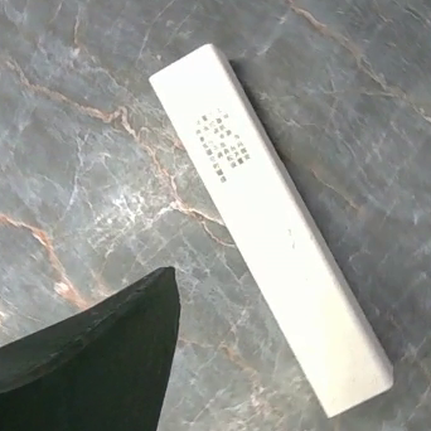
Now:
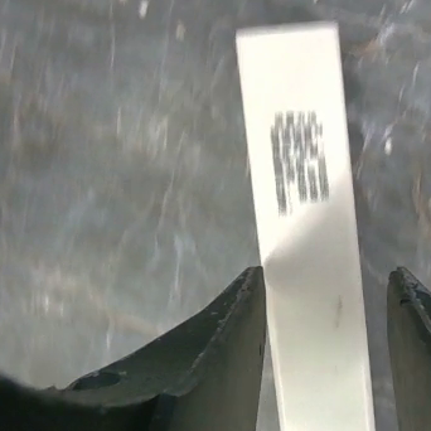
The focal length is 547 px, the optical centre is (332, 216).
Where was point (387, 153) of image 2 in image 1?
out of view
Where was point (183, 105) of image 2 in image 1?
out of view
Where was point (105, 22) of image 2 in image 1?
out of view
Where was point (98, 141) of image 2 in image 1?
out of view
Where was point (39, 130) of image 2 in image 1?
out of view
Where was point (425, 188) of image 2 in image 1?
out of view
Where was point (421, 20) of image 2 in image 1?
out of view
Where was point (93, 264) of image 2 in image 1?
out of view
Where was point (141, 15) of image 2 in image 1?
out of view
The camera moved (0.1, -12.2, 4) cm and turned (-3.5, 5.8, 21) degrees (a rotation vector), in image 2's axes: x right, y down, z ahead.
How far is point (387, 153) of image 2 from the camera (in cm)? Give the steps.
Match in image 1: out of view, so can't triangulate
Depth by eye ≈ 18.0 cm
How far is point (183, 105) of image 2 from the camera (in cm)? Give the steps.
Match in image 1: out of view, so can't triangulate
Depth by eye ≈ 17.5 cm
